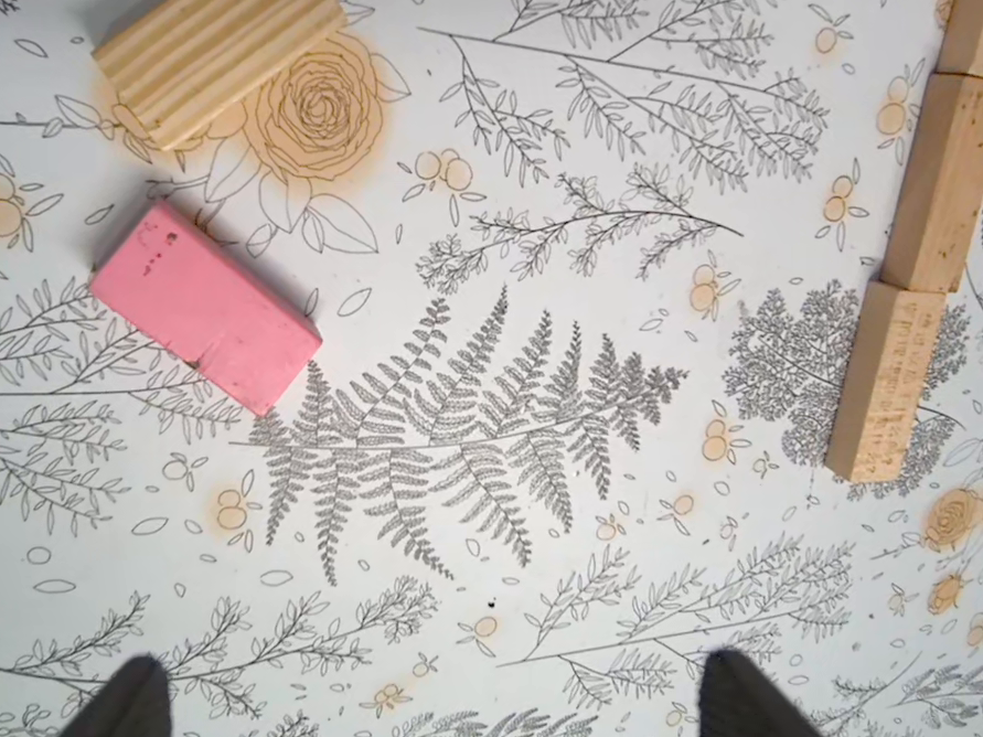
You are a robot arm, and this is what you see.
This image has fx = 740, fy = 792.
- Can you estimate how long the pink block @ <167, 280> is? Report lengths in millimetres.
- close to 59 mm
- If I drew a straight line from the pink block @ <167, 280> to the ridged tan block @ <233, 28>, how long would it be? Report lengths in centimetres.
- Looks like 6.6 cm.
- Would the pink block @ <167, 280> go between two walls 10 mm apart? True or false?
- false
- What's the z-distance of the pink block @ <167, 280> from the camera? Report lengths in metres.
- That's 0.204 m.
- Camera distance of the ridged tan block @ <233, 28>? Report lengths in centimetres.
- The camera is 19.3 cm from the ridged tan block @ <233, 28>.
